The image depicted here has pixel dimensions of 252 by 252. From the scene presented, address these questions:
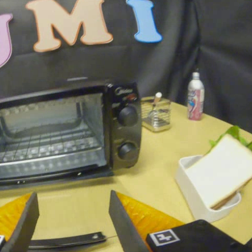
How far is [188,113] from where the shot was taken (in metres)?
0.636

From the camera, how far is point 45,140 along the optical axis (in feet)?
1.267

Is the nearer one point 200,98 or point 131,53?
point 200,98

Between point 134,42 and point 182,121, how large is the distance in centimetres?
47.3

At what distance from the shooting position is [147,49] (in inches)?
30.51

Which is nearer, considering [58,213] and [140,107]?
[58,213]

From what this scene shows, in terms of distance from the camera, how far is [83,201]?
0.832 ft

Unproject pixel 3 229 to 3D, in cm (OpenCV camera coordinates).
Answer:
(-6.5, 7.1, 6.1)

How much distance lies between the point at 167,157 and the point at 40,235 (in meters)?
0.321

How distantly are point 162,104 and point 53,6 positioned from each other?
65.0cm

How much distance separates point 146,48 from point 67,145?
0.690 m

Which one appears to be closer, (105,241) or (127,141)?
(105,241)

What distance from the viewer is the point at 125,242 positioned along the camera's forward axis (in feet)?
0.288

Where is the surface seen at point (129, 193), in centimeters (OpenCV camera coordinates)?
(1.3, 13.4, 27.8)

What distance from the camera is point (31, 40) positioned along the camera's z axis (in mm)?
544

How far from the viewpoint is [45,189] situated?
0.902 ft

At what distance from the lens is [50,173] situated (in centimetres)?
27.3
